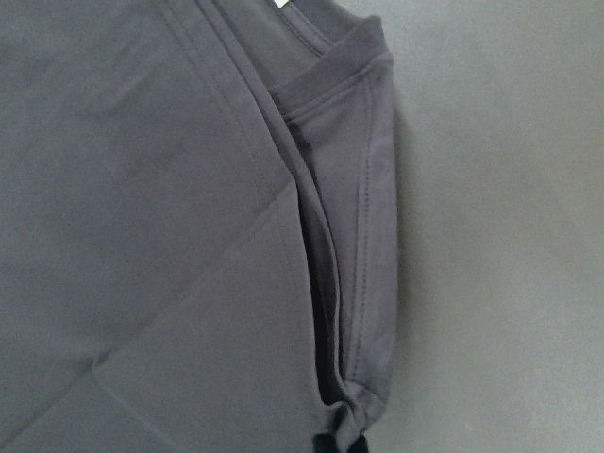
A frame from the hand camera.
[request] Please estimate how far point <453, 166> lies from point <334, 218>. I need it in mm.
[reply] 63 millimeters
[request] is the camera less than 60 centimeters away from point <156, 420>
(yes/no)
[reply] yes
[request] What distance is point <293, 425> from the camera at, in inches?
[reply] 8.3 inches
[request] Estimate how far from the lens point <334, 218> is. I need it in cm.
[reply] 21.9 centimeters
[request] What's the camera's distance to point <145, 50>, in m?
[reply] 0.259 meters
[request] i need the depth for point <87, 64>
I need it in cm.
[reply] 26.9 centimeters
